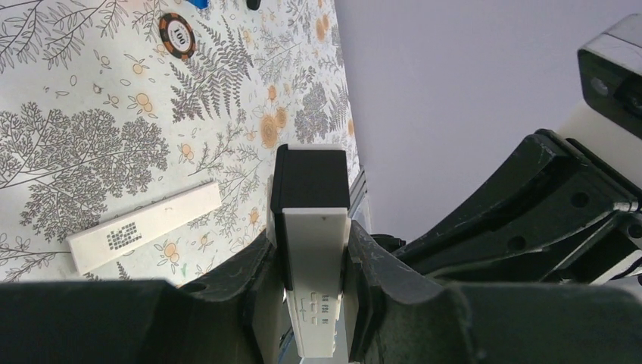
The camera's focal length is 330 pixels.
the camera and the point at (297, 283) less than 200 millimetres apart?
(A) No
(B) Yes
B
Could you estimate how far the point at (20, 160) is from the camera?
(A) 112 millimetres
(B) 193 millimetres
B
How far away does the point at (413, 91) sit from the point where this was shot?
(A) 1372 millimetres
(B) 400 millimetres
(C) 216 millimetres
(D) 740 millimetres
D
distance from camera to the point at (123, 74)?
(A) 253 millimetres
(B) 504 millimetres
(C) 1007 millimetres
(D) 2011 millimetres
A
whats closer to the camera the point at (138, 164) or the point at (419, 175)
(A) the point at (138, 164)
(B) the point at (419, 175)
A
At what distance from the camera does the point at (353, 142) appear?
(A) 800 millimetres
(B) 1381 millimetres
A
